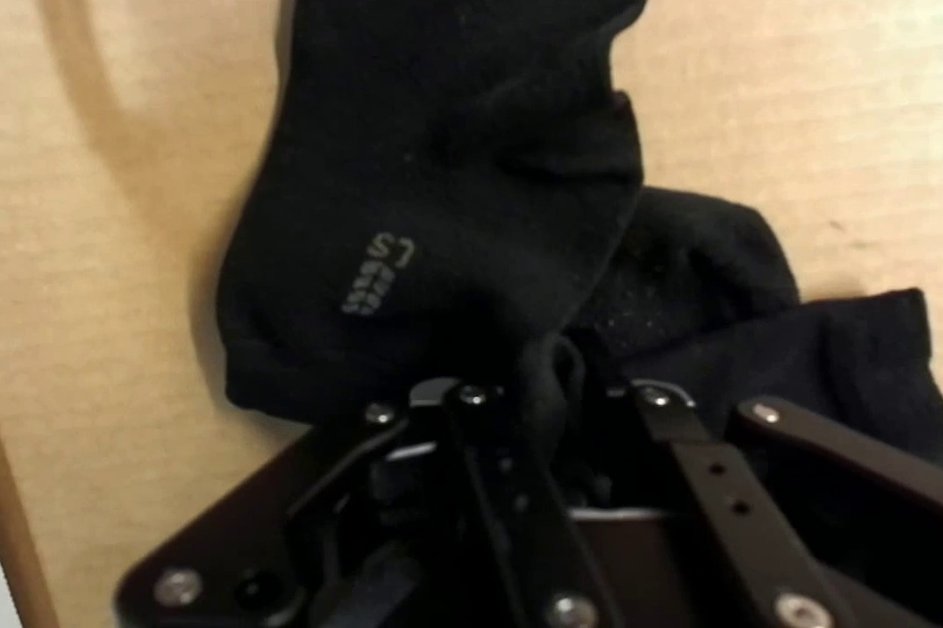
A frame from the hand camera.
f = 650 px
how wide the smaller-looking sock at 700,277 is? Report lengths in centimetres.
approximately 4.3 cm
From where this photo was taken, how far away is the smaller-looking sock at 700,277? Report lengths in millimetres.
approximately 161 mm
